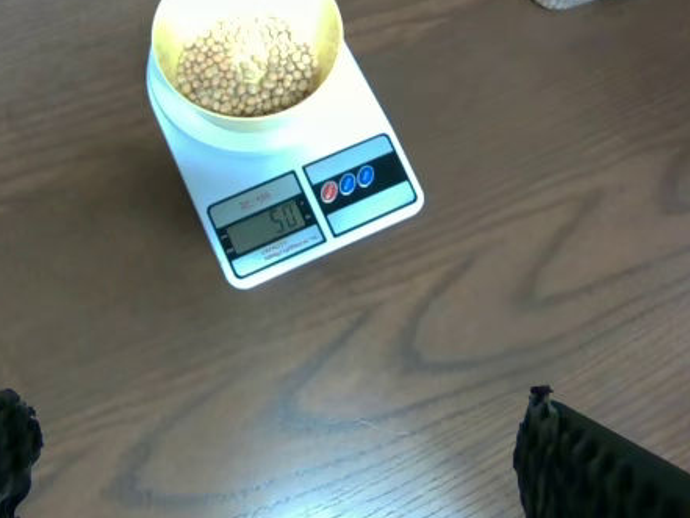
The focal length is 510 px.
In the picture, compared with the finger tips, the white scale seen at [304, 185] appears higher.
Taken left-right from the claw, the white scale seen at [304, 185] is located 15 mm to the right.
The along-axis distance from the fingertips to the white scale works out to 269 mm.
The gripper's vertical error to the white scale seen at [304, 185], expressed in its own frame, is 44 mm down.
